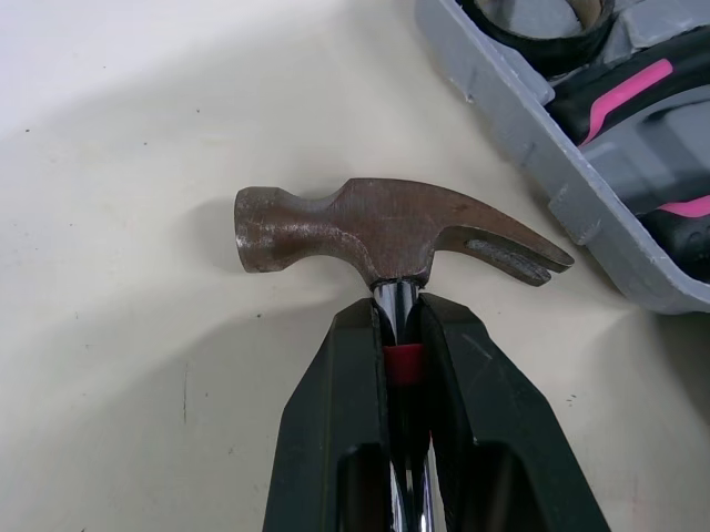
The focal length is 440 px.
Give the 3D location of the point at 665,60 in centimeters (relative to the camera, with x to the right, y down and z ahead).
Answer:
(7.9, -5.4, 11.2)

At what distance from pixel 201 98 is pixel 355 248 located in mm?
72

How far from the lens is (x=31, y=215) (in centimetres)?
11.3

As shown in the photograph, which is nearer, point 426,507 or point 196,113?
point 426,507

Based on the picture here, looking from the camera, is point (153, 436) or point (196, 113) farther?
point (196, 113)

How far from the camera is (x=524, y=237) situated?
0.099 m

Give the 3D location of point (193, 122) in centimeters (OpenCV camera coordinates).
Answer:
(-4.7, -4.2, 12.4)

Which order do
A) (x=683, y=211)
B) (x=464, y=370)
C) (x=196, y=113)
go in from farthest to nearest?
(x=196, y=113)
(x=683, y=211)
(x=464, y=370)

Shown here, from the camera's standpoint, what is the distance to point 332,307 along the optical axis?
0.359ft

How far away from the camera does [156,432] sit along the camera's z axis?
9.5 cm

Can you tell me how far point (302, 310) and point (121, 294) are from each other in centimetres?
4.4

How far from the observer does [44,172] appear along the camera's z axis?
0.386ft

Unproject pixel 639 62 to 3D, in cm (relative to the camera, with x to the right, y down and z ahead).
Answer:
(7.3, -5.4, 11.3)

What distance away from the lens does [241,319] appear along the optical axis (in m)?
0.106

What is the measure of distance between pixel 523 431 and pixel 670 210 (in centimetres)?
6.7

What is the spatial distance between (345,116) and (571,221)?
0.067 metres

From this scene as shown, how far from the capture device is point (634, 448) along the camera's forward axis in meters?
0.098

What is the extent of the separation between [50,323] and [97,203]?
0.033 metres

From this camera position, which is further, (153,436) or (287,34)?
(287,34)

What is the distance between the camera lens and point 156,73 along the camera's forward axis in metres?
0.130

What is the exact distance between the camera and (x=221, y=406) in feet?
0.321

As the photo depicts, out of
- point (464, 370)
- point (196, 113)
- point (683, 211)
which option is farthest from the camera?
point (196, 113)
